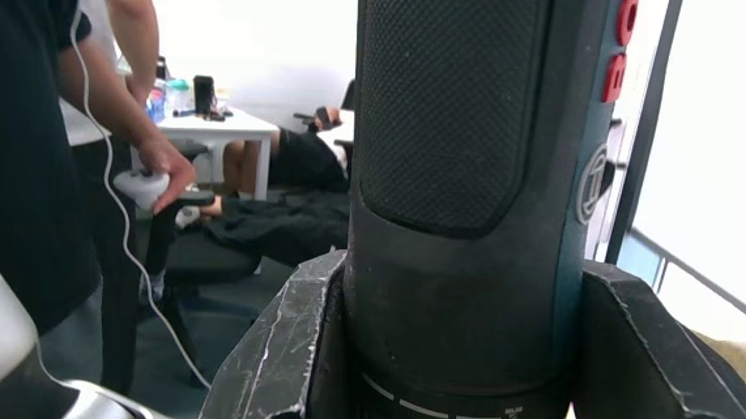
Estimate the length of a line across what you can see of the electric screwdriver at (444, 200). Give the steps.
Real span ≈ 3.2 cm
Edge pixels: (353, 196), (593, 208)
Span in pixels = √((593 − 353)² + (208 − 196)²) = 240 px
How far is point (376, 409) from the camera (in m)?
0.079
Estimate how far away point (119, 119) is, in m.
0.784
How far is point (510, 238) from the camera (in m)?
0.065
